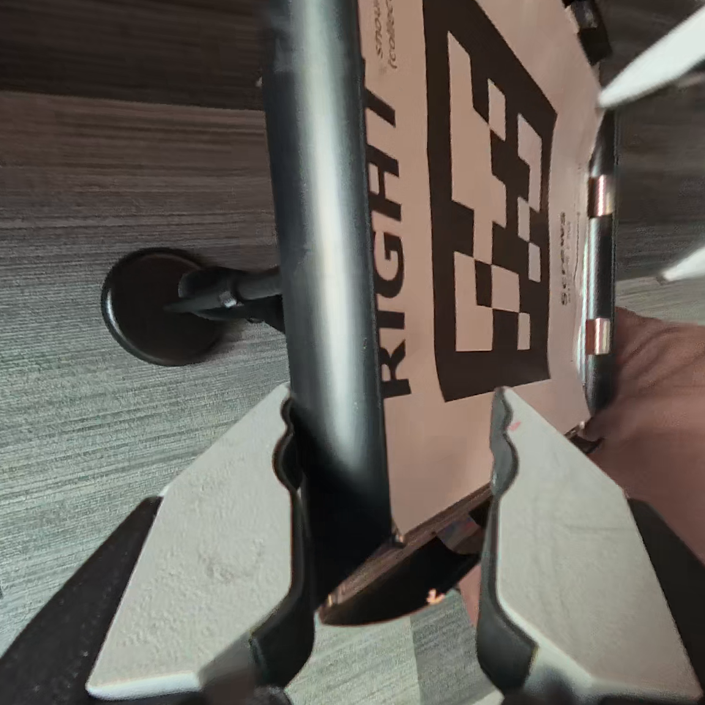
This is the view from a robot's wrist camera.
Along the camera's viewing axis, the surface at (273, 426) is 0.113 metres out.
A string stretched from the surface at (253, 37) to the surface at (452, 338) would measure 1.257 metres.
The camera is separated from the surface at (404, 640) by 1.411 metres.
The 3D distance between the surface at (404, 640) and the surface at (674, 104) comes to 2.093 metres.
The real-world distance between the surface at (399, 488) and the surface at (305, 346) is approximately 0.044 metres.
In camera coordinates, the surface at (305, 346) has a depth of 0.122 metres.
